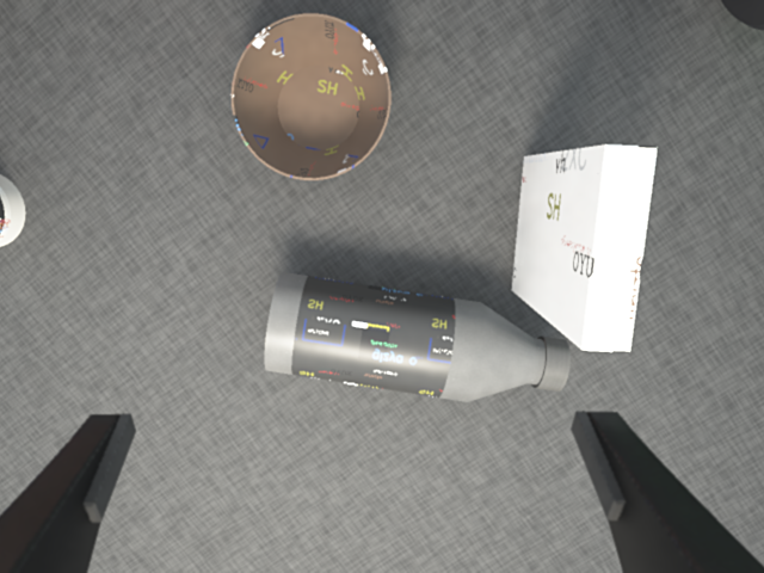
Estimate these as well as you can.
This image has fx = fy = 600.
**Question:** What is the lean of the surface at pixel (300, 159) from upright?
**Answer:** About 29 deg

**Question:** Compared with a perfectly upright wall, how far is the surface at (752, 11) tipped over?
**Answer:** About 0 deg

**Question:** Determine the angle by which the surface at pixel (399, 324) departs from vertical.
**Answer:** About 58 deg

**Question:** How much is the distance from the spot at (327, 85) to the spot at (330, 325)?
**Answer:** About 13.9 centimetres

